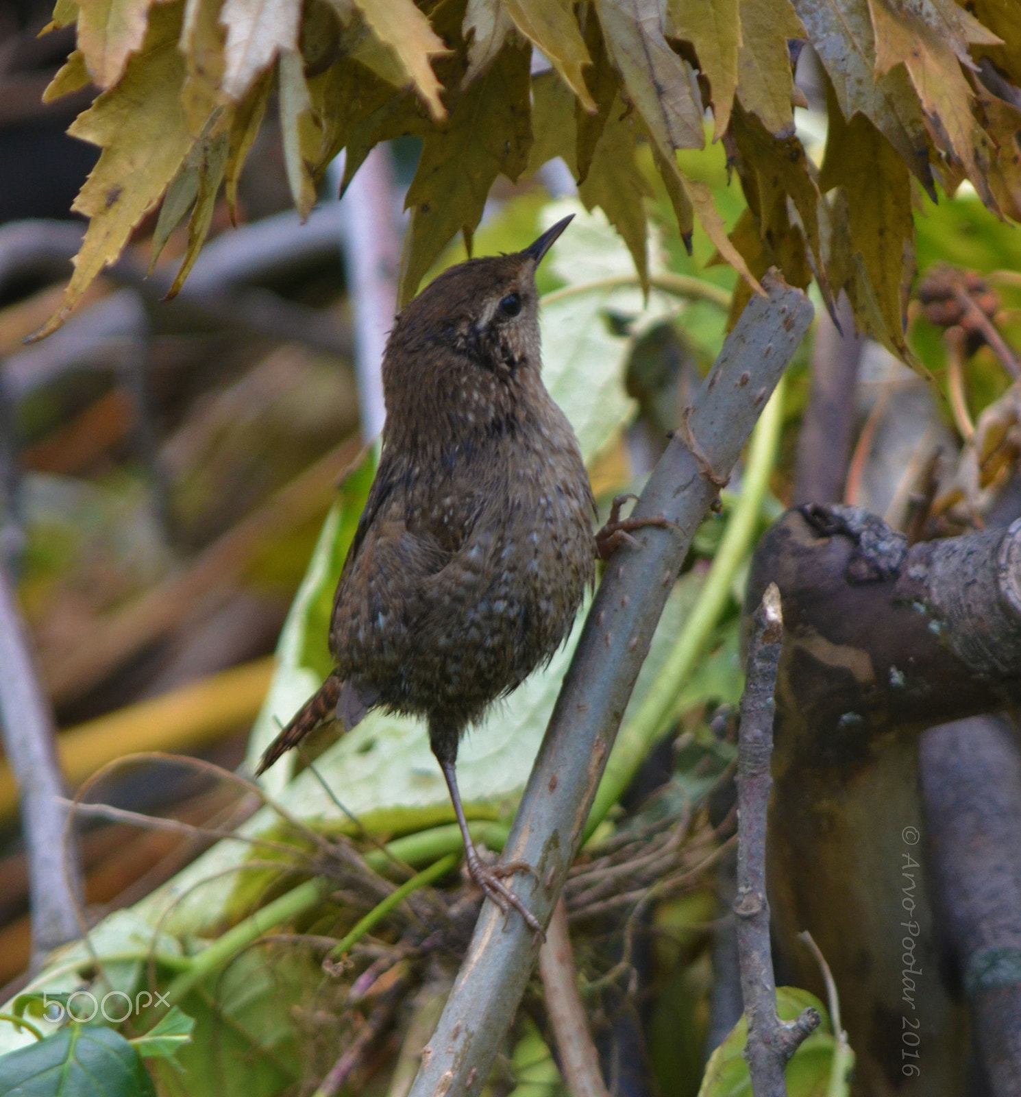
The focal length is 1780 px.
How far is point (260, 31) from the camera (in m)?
0.213
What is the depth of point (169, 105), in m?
0.227
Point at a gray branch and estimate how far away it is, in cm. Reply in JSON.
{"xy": [752, 864], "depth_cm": 23.5}
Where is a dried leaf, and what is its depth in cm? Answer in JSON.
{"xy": [467, 162], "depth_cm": 26.3}
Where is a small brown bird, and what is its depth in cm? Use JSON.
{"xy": [462, 524], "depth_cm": 29.5}
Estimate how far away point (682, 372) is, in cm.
39.7
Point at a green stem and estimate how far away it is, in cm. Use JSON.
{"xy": [697, 622], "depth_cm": 32.6}
